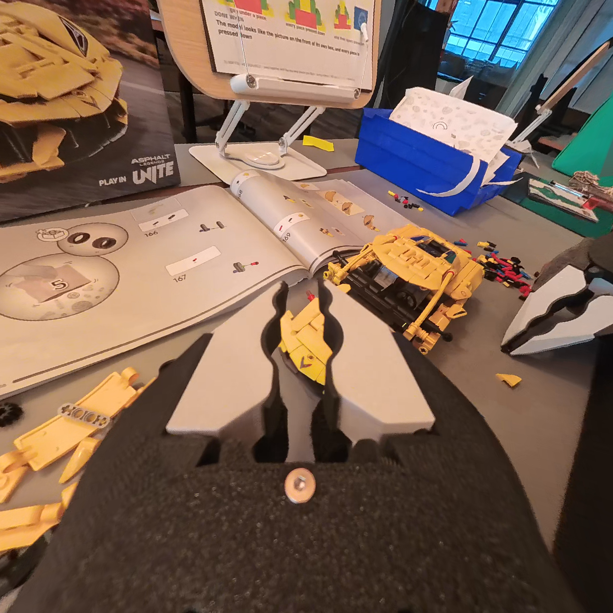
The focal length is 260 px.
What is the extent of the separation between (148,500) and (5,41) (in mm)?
354

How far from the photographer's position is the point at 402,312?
22.7 cm

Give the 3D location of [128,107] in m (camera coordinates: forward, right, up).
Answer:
(0.280, -0.194, 0.217)

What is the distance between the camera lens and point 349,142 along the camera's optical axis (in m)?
0.710

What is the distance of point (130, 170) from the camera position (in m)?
0.312

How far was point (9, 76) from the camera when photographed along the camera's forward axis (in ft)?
0.693

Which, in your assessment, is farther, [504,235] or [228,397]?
[504,235]

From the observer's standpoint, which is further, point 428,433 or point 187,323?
point 187,323

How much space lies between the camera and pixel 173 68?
7.993 ft

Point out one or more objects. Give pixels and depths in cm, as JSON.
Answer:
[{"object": "sheet stand", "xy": [300, 88], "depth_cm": 34.2}, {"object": "blue bin", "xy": [431, 166], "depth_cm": 48.5}, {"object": "open instruction booklet", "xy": [149, 265], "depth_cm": 25.3}, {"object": "partly built yellow car", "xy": [408, 278], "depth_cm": 22.0}, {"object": "set box", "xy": [66, 99], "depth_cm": 24.2}, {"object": "yellow lego panel assembly", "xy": [305, 345], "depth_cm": 19.4}]

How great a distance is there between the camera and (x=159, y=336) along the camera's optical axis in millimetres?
206

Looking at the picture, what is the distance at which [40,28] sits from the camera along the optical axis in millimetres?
210

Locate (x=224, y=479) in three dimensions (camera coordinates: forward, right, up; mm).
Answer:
(51, -16, -34)

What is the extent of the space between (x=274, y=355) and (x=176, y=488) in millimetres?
171

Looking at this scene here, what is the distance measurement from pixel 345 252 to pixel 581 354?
30.2 cm

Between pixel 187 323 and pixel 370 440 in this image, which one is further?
pixel 187 323

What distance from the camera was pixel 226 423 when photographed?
0.064 metres

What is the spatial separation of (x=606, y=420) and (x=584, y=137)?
1.314 meters
